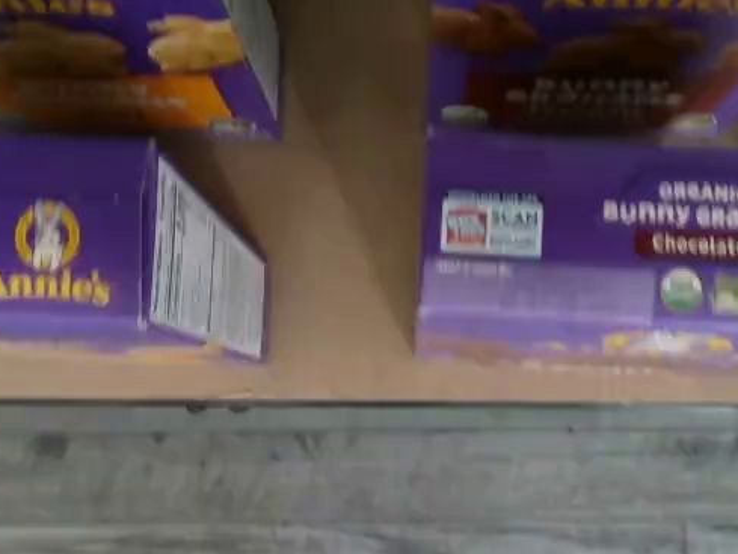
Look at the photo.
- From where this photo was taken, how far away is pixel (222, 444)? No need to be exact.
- 49 cm
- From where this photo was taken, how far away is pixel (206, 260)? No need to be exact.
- 29 cm
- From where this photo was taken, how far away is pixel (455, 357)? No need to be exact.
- 39 cm
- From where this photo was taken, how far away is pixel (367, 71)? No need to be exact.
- 44 cm
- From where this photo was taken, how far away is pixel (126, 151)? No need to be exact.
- 23 cm
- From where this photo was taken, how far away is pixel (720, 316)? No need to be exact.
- 22 cm
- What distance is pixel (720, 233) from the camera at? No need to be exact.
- 22 cm
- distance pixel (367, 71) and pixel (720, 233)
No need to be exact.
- 25 cm
